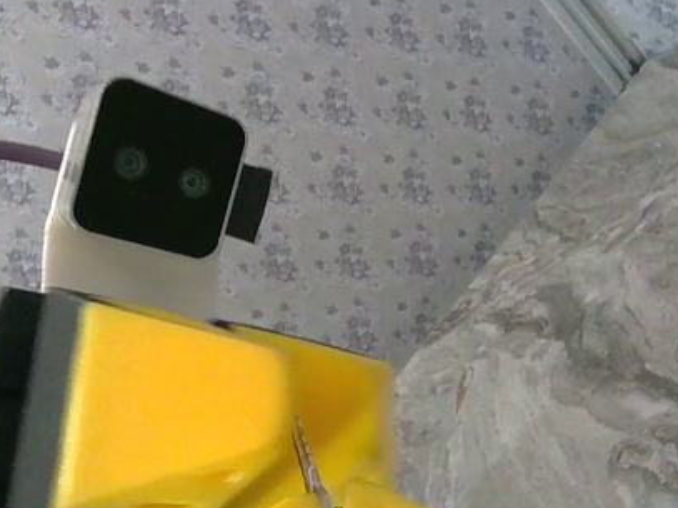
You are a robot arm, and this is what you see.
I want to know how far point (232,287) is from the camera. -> 71.2 centimetres.
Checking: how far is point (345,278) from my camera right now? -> 75.2 centimetres.
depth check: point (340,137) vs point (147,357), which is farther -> Point (340,137).
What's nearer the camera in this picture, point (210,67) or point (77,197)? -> Point (77,197).
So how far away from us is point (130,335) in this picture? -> 10.5 centimetres.
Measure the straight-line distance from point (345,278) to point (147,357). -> 65.0 centimetres.
